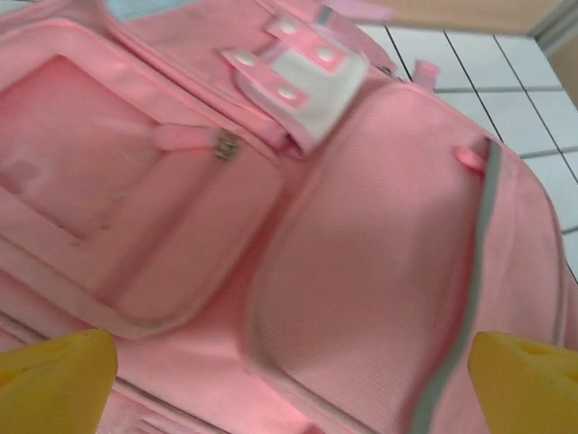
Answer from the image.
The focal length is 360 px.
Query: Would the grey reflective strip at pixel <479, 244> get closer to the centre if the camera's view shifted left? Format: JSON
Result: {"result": "no"}
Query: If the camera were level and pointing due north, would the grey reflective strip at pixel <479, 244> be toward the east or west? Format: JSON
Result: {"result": "east"}
